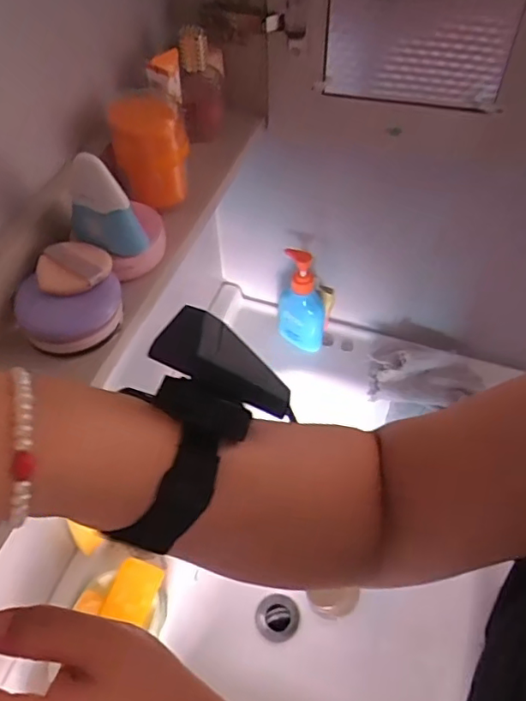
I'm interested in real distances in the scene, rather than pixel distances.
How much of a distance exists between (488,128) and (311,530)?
442 mm

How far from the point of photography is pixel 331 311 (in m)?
0.87

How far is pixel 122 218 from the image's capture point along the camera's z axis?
40.5 cm

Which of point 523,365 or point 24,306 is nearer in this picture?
point 24,306

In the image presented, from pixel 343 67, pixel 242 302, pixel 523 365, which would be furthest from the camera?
pixel 242 302

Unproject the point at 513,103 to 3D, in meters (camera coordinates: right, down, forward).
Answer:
(0.238, -0.234, 0.531)

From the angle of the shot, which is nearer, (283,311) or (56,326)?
(56,326)

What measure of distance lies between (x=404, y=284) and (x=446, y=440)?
49.8 cm

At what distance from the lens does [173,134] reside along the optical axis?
59.5 centimetres

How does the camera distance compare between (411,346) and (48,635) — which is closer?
(48,635)

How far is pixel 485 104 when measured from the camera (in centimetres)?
53.0

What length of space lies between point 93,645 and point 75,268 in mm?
247

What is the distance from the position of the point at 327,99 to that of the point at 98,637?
20.04 inches

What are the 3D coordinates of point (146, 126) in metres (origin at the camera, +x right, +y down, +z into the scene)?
(-0.122, -0.235, 0.586)

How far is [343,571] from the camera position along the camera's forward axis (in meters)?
0.31

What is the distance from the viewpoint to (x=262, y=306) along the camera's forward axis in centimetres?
90.7

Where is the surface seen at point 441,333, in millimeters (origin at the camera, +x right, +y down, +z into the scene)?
(263, -25, 824)

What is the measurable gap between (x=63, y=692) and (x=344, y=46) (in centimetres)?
53.7

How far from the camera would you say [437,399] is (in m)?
0.77

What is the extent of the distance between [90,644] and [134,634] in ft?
0.07

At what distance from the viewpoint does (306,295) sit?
78.1 cm

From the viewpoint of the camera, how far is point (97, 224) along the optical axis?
0.41 meters

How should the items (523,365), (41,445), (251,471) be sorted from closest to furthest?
(41,445)
(251,471)
(523,365)
